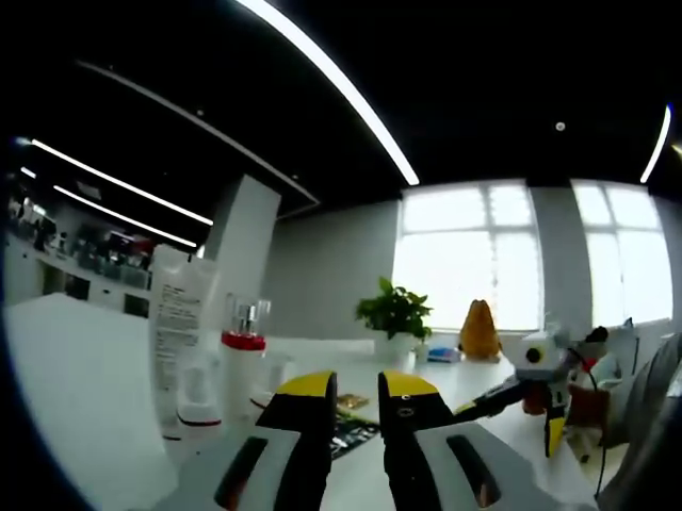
Question: Does point (379, 122) fall at a range of less than 1 m from the camera?
Answer: No.

Question: Which of point (273, 245) and point (183, 401) is at the front, depth-wise?
Answer: point (183, 401)

Question: Distance from camera to point (434, 238) minus distance to point (197, 346): what is it? [meters] Number only.
Answer: 2.43

